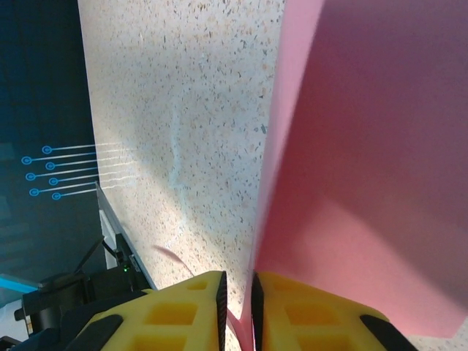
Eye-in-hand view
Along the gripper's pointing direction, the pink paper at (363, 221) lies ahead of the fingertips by 0.8 inches.
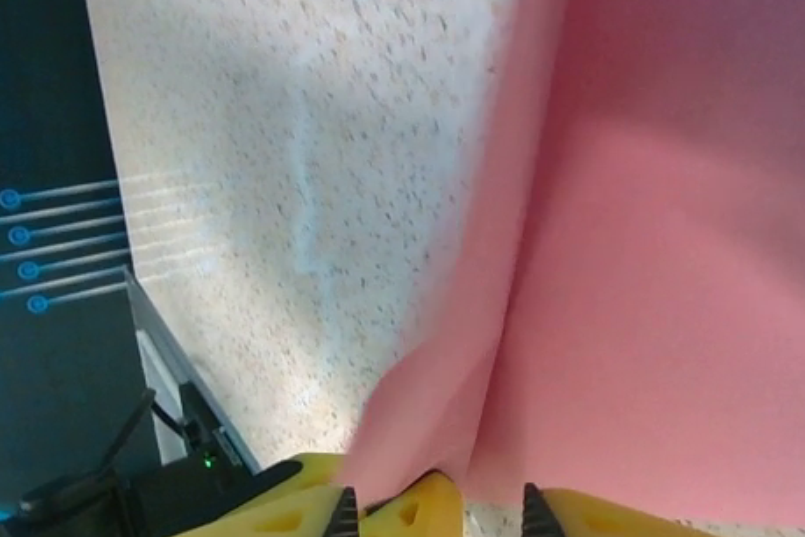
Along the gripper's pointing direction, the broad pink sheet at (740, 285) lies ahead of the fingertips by 1.5 inches.
